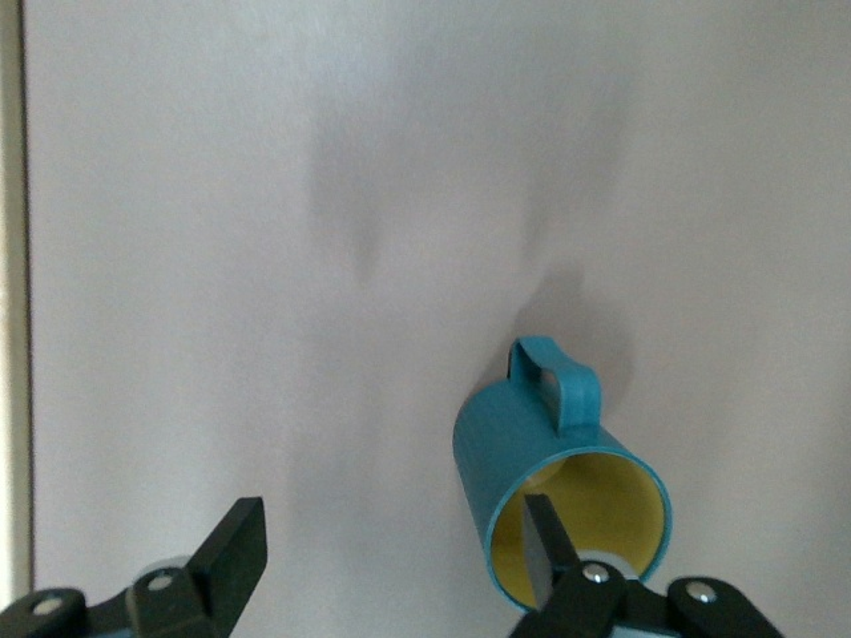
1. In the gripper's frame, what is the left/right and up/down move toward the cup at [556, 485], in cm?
8.2 cm to the right; 4.4 cm down
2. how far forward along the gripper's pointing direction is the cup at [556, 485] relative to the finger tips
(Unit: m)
approximately 0.112 m
